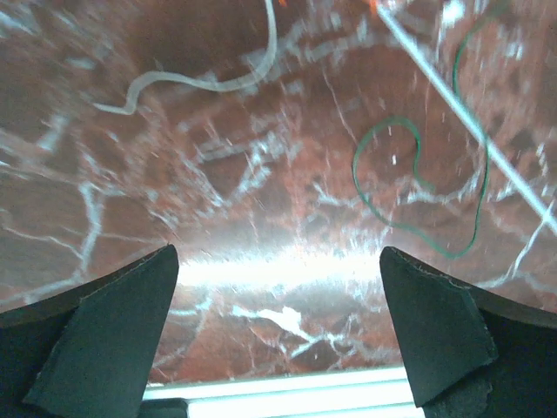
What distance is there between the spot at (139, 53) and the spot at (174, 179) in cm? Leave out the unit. 9.5
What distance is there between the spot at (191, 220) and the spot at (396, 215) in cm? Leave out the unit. 17.8
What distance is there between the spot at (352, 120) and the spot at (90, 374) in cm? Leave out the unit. 25.0
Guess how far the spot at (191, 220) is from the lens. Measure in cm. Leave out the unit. 28.0
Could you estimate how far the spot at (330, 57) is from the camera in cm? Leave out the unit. 26.5
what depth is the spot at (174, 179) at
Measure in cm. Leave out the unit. 27.1
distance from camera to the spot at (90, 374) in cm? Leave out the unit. 8.3
